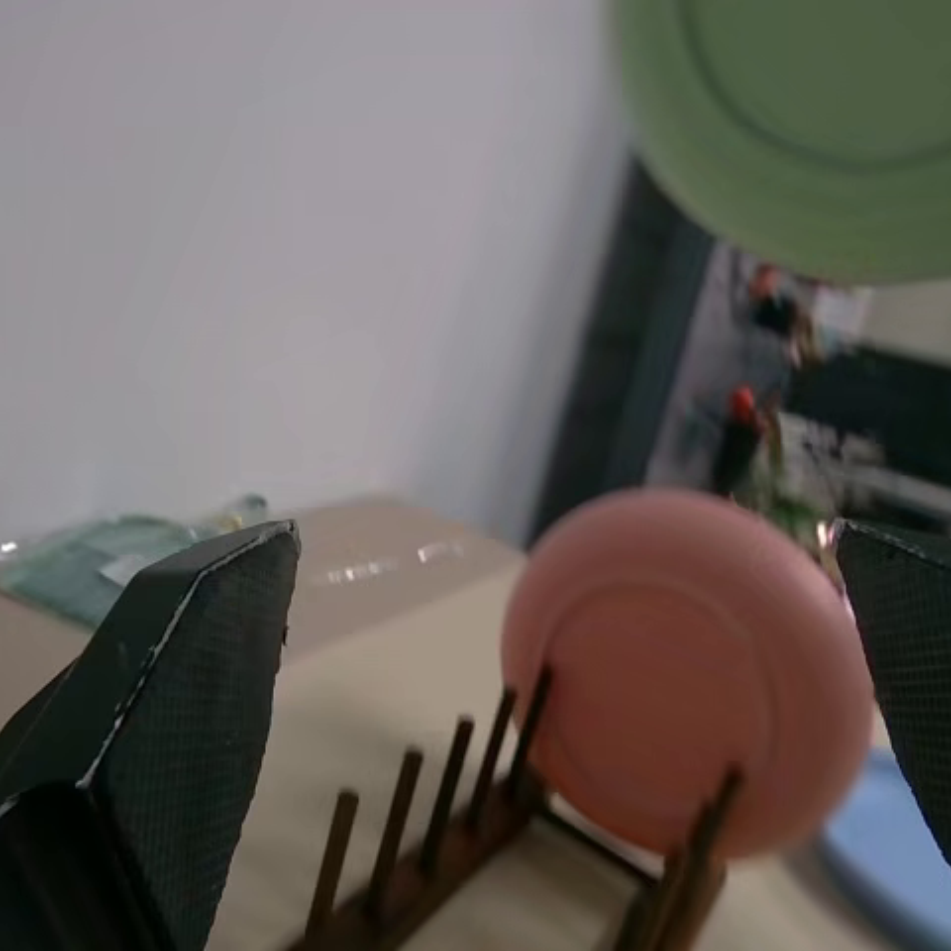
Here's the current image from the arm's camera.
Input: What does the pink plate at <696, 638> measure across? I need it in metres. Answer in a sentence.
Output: From the image, the width of the pink plate at <696, 638> is estimated at 0.179 metres.
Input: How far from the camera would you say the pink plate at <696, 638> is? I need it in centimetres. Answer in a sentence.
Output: In camera coordinates, the pink plate at <696, 638> has a depth of 35.7 centimetres.
